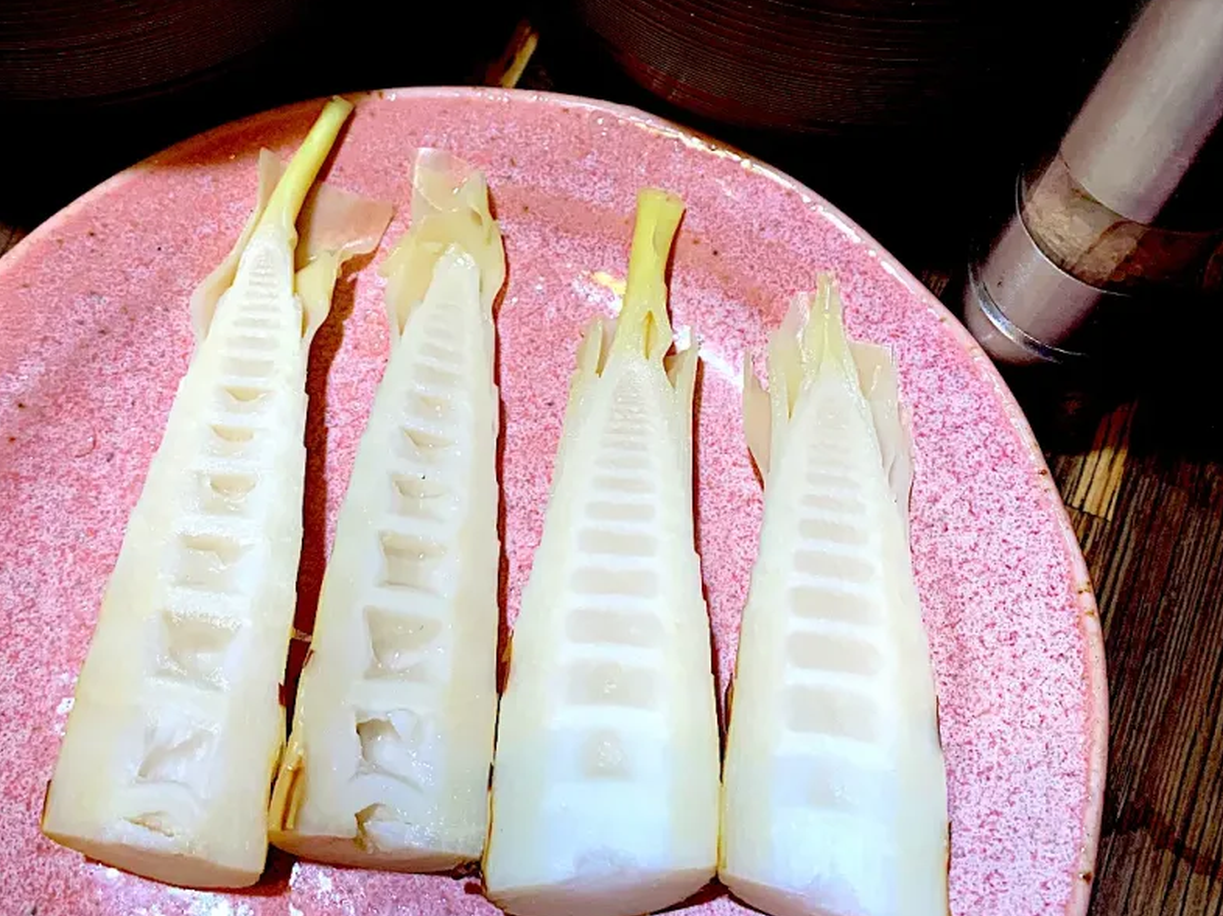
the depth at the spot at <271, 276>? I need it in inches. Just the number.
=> 11.7
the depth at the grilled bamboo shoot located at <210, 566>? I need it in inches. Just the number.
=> 10.9
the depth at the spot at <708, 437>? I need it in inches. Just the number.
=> 11.7
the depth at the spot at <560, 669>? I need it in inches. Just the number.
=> 10.6
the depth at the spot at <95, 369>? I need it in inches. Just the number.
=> 11.7
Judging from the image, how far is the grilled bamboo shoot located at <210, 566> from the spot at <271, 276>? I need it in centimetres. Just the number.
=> 4.4
